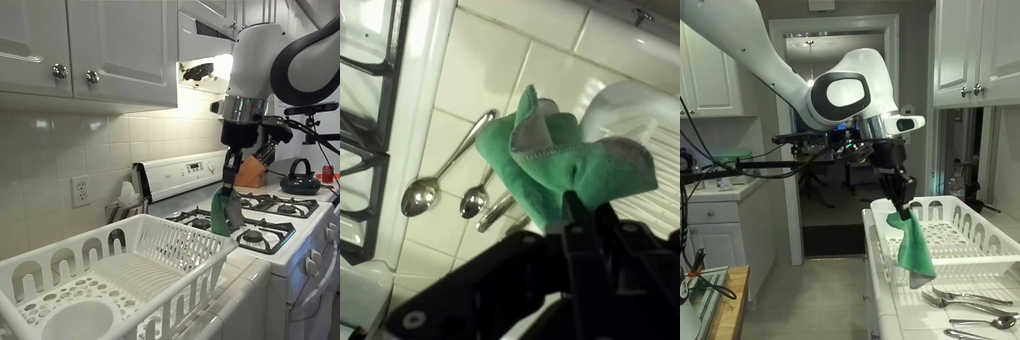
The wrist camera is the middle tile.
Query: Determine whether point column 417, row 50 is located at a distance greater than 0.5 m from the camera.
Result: No
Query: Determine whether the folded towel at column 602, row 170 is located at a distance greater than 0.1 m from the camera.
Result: Yes
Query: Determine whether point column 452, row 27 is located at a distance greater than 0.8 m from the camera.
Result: No
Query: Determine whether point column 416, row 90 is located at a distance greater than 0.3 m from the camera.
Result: Yes
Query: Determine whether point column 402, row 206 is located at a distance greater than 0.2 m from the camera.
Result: Yes
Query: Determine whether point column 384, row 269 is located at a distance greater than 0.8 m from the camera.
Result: No
